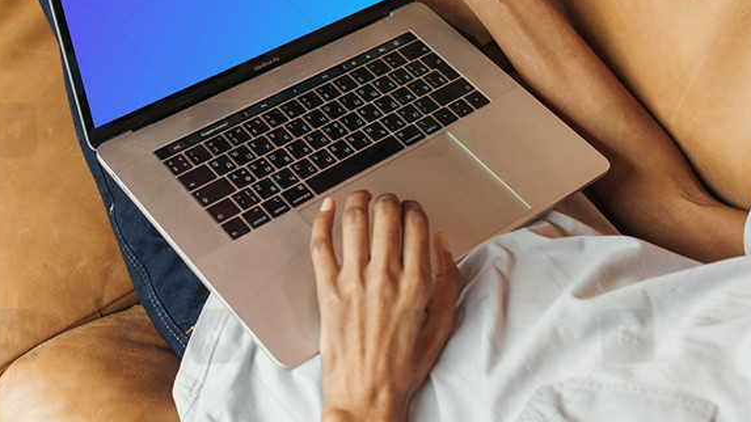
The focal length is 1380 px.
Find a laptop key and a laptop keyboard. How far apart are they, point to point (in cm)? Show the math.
Laptop key: pixel (353, 165), depth ≈ 107.3 cm
Laptop keyboard: pixel (320, 134), depth ≈ 108.9 cm
Gap in the image plane ≈ 3.6 cm
Depth gap = 108.9 - 107.3 = 1.6 cm
Total distance = sqrt(gap in the image plane^2 + depth gap^2) = sqrt(3.6^2 + 1.6^2) = 3.9 cm
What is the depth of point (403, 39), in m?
1.173
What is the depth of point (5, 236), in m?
1.149
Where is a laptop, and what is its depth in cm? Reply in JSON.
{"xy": [274, 39], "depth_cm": 112.5}
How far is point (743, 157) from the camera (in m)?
1.069
